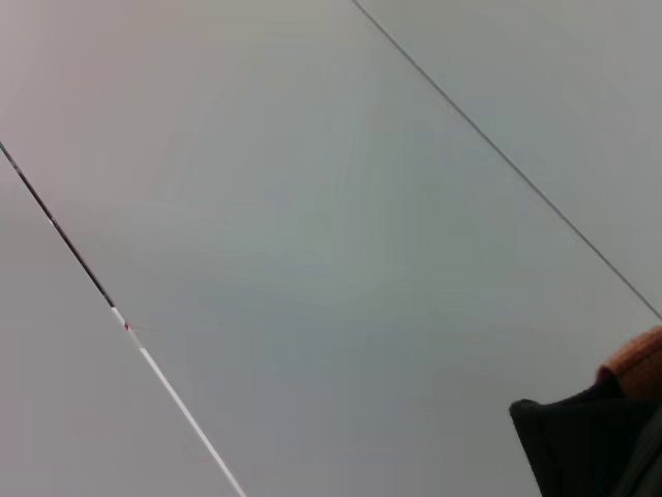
Q1. Which is more close to camera, the spot at pixel x=624, y=191 or the bag near x=585, y=446?
A1. the bag near x=585, y=446

Q2. If you measured straight from the spot at pixel x=624, y=191 to the bag near x=585, y=446 with a ruler, what would you get?
A2. 45.5 centimetres

Q3. Depth reading at the spot at pixel x=543, y=310?
A3. 52.5 centimetres

Q4. What's the distance from my viewpoint to the spot at pixel x=518, y=348?
A4. 51.1 centimetres

Q5. Give me the range from the camera to the spot at pixel x=194, y=188.
A5. 53.0 centimetres

Q6. Tell me the distance between the camera and the spot at pixel x=448, y=227.
A6. 54.3 centimetres

